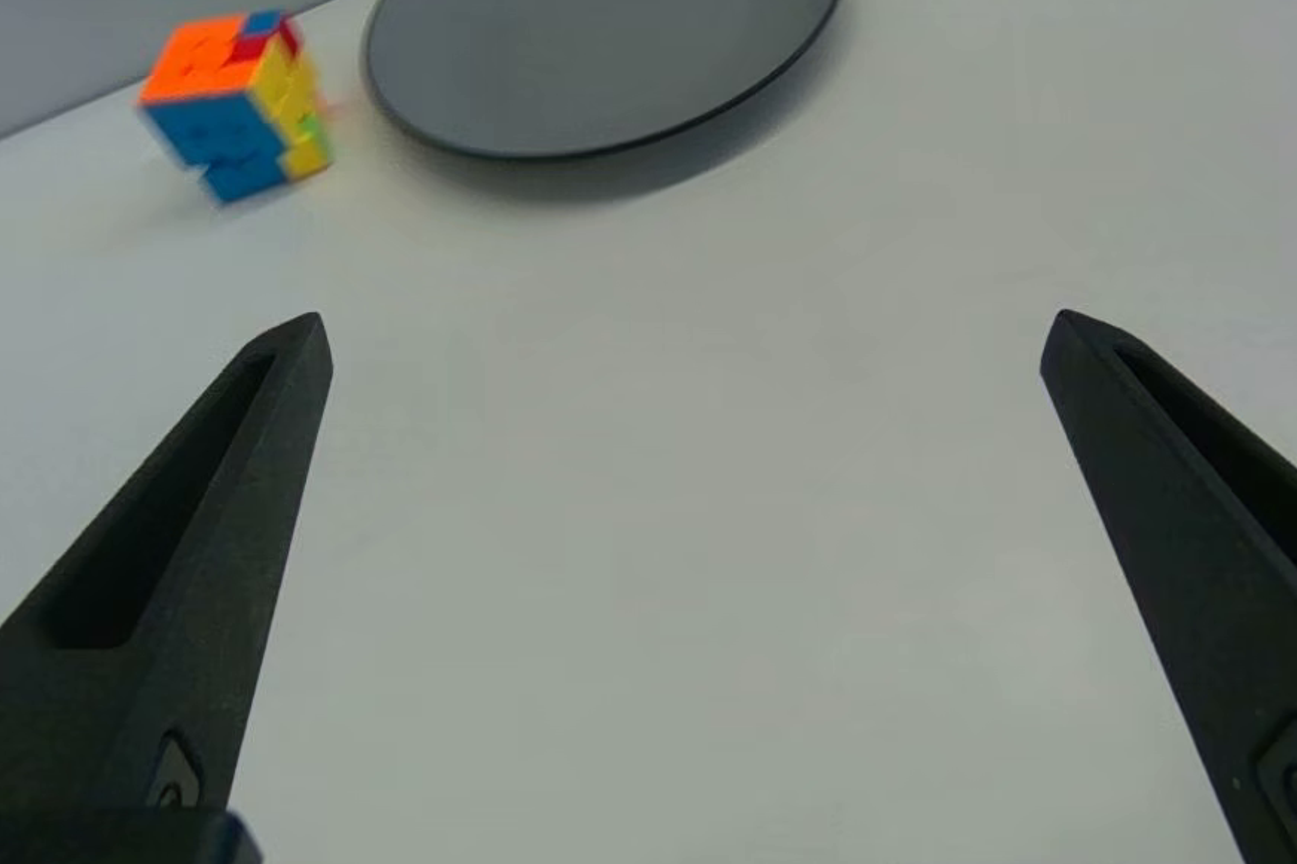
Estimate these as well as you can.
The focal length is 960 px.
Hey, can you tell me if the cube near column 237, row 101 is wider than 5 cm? yes
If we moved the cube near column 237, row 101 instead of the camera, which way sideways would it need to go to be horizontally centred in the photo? right
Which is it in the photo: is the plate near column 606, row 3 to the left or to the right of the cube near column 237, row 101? right
